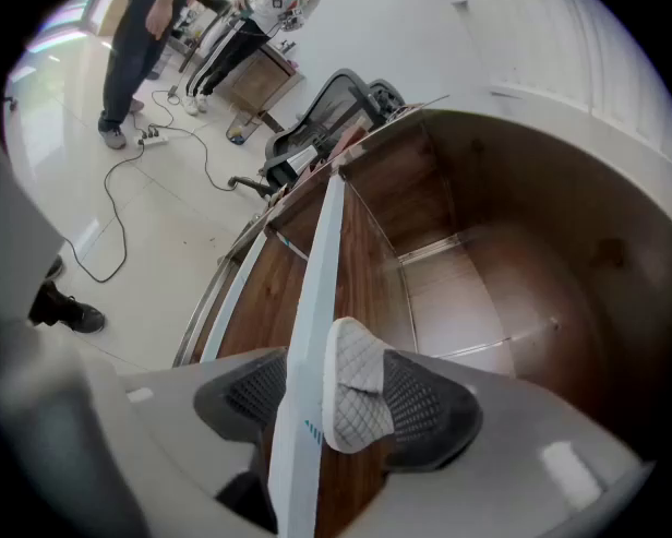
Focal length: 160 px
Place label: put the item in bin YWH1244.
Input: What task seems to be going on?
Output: The gripper seems to be picking up or placing a soft item at a brown wood-look unit.
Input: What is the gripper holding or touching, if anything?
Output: A white quilted item
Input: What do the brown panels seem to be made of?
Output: They seem to be made of wood or a wood-look board.
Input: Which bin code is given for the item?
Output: YWH1244
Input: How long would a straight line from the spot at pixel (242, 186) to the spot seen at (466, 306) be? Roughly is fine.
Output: around 1440 mm
